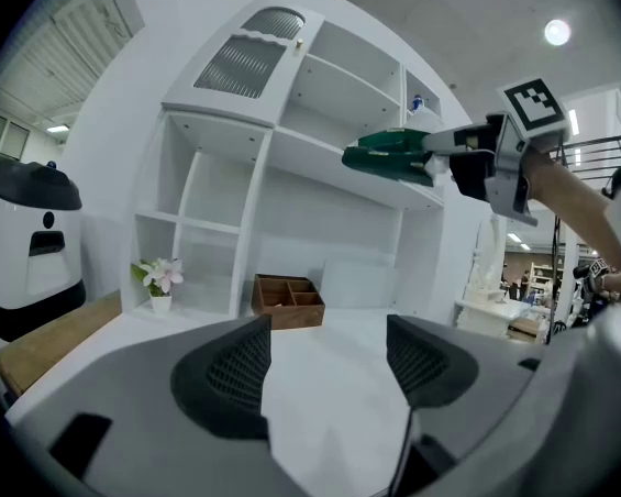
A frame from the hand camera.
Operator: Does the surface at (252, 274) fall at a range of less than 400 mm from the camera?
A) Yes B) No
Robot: B
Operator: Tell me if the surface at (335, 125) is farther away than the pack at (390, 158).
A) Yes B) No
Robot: A
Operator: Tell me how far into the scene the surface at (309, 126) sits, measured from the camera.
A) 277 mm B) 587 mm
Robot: B
